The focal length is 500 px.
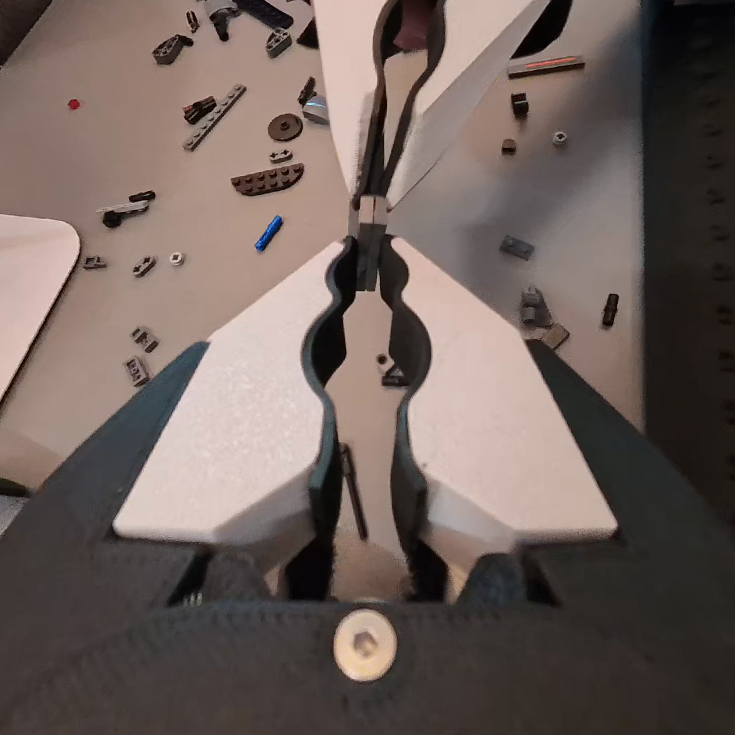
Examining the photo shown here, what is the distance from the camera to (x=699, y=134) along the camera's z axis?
0.247 metres

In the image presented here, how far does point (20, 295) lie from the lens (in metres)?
0.304

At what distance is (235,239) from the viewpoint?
29.8cm

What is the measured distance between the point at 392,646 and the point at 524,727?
0.042 ft

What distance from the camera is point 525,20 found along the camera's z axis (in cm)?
11.1

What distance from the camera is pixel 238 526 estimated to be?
6.8cm

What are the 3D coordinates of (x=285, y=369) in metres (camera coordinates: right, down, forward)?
(-0.015, 0.000, 0.089)

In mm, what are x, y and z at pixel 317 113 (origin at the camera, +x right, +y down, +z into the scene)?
(-34, -168, 310)

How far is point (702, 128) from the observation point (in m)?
0.249

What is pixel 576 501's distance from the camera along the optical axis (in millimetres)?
70

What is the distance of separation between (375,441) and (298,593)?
70 millimetres

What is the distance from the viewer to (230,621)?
0.181ft

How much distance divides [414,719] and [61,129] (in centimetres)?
44.0

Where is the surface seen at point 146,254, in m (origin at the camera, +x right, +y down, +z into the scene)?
(-0.137, -0.072, 0.304)

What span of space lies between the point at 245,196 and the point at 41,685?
0.295 m

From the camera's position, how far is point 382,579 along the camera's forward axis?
0.741ft
